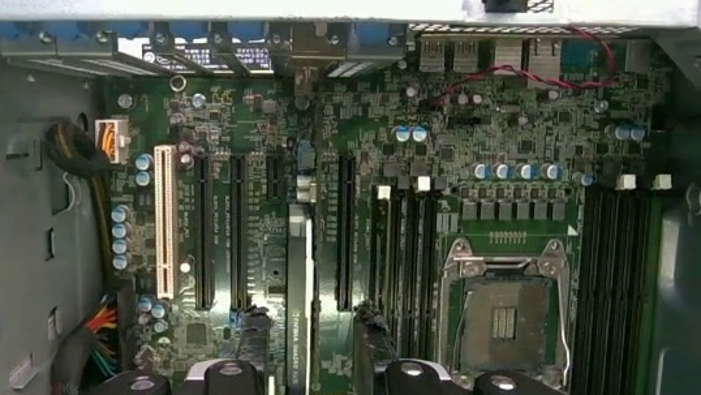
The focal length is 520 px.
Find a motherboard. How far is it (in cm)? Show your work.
Position in the image: (442, 196)
Edges: (128, 283), (657, 225)
Span in the image = √((657 - 128)² + (283 - 225)²) = 532 px
Physical span ≈ 31.1 cm
Distance = focal length × physical span / span in the image = 520 × 31.1 / 532 = 30.4 cm
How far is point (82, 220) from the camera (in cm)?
27.6
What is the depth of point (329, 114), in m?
0.291
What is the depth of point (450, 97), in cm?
28.8
